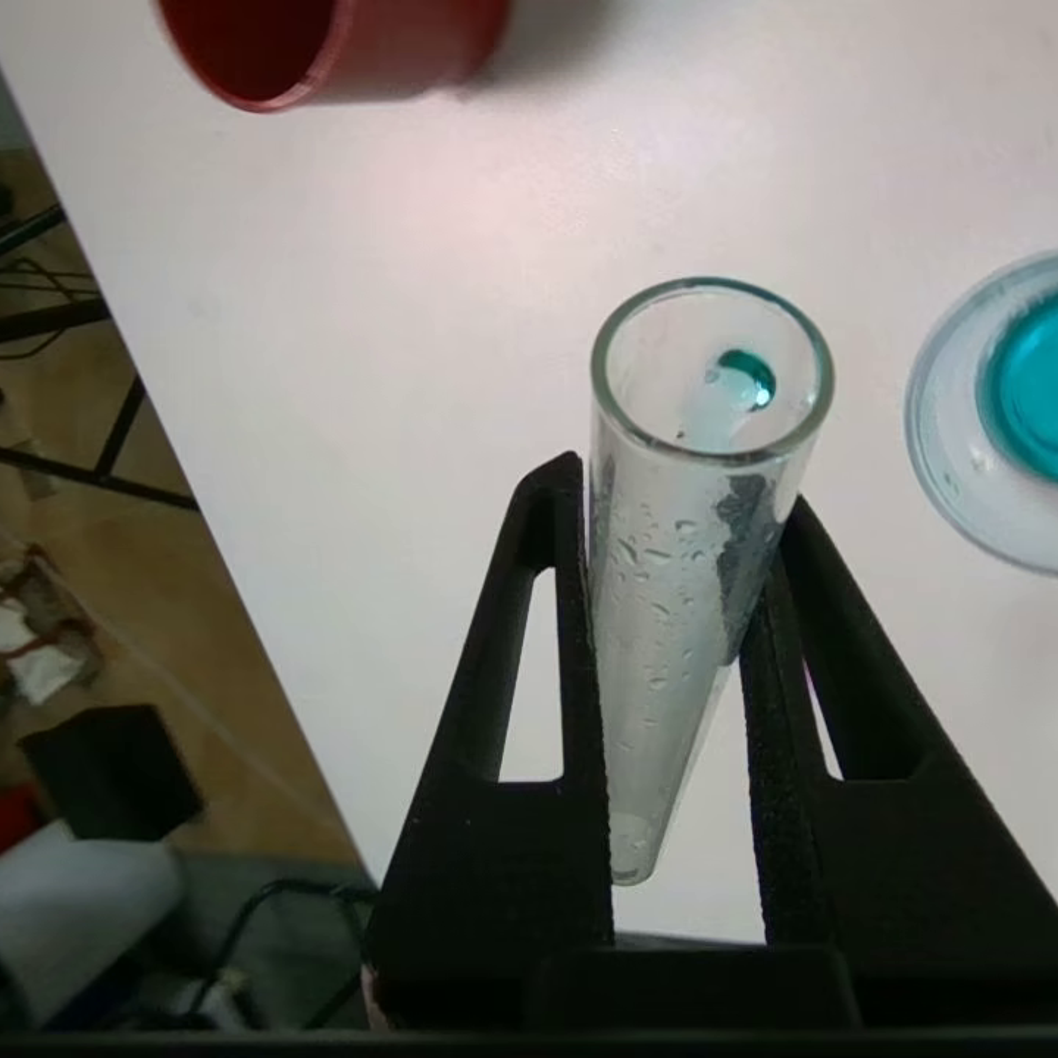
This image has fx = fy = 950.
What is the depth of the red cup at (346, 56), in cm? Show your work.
Actual size ≈ 9.8 cm
Endpoints: (182, 56), (488, 56)
Apparent size = 488 - 182 = 306 px
Distance = focal length × actual size / apparent size = 950 × 9.8 / 306 = 30.4 cm
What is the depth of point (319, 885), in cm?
209.1
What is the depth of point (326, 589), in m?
0.489
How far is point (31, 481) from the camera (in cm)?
212.5
